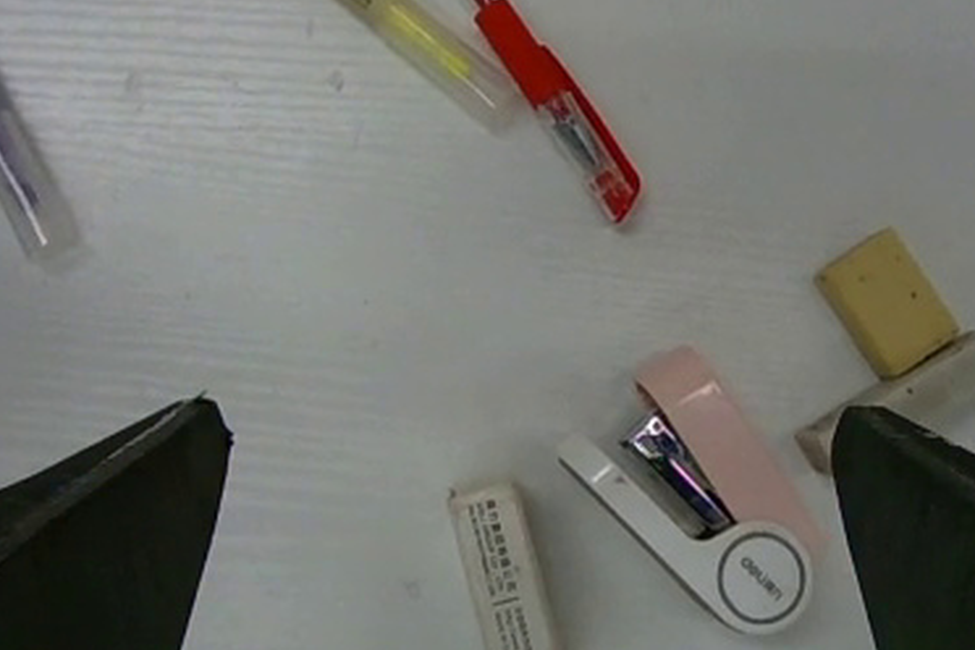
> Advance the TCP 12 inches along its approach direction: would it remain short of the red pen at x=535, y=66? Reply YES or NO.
NO
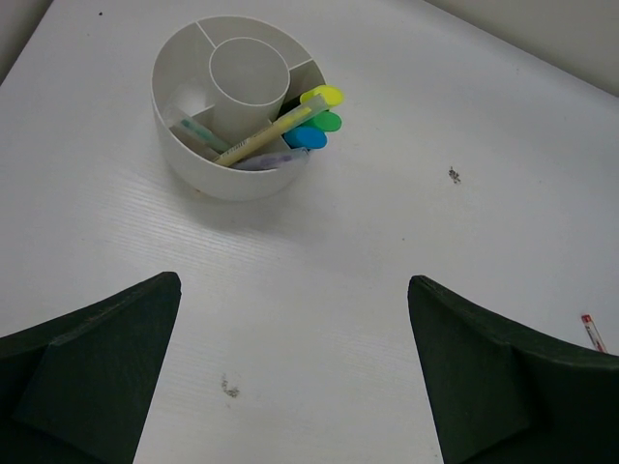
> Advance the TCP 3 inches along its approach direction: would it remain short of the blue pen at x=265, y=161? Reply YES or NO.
YES
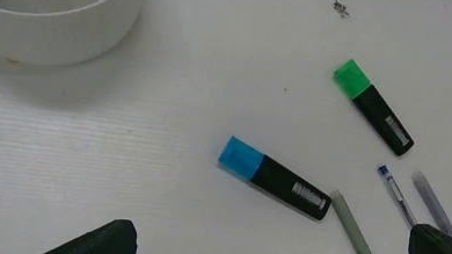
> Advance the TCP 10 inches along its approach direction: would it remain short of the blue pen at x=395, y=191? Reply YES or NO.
NO
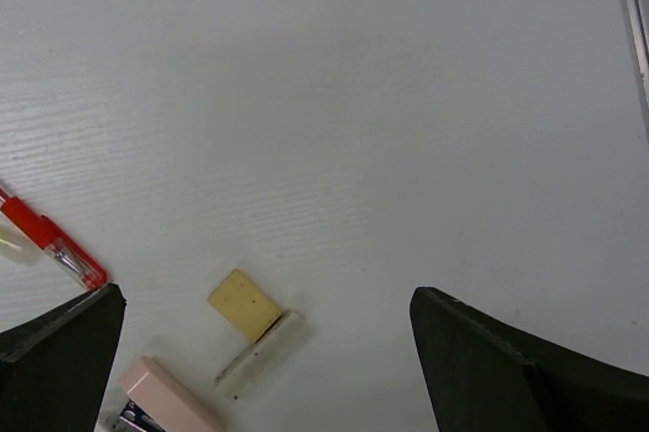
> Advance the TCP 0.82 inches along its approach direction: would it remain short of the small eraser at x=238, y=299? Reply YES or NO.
YES
